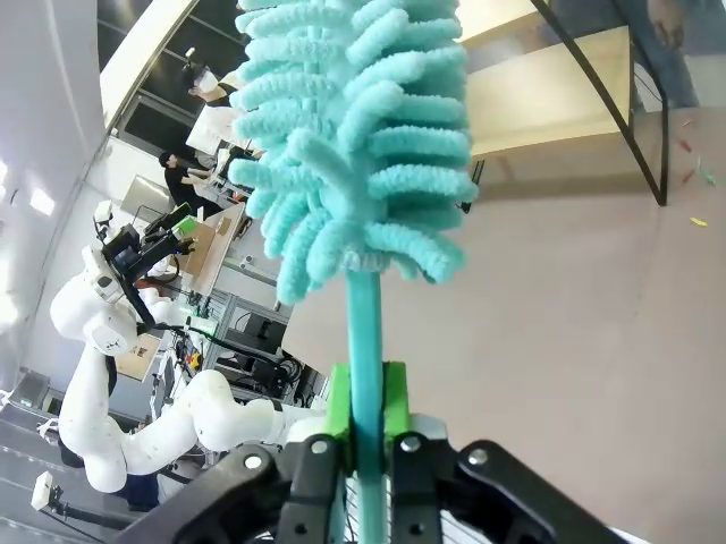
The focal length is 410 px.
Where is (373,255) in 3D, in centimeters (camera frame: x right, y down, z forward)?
(0.3, -0.6, 10.3)

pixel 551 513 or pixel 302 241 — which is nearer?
pixel 551 513

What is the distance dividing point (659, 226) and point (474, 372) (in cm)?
36.0

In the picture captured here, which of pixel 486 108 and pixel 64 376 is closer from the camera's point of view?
pixel 486 108

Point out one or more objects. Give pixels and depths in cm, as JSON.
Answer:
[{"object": "fluffy teal duster", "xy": [357, 136], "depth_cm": 9.0}]

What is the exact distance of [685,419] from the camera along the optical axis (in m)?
0.341

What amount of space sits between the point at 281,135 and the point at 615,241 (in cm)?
55.0

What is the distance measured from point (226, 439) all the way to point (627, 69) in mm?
1025

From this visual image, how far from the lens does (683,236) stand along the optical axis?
412mm

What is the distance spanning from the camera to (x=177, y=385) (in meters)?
2.372

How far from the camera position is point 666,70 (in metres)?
0.427

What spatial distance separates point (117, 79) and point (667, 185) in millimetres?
6378

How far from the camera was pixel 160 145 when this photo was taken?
5728 mm

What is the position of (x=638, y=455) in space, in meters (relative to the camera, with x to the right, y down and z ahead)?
(0.325, 0.207, 0.372)

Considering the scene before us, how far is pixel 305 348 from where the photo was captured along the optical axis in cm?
107.9

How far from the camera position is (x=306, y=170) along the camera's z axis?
0.316 ft

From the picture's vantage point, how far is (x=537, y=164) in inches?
26.16

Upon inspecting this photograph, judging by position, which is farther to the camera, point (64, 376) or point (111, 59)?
point (64, 376)
